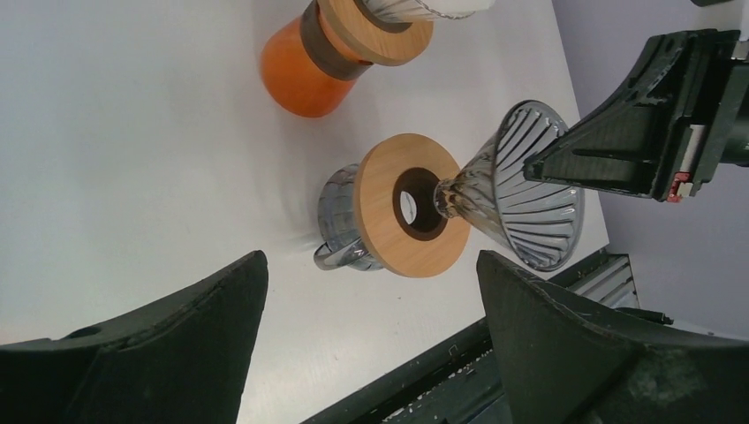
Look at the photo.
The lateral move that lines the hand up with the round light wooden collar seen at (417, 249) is 35 mm to the right.
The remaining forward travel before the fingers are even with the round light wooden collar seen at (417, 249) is 92 mm.
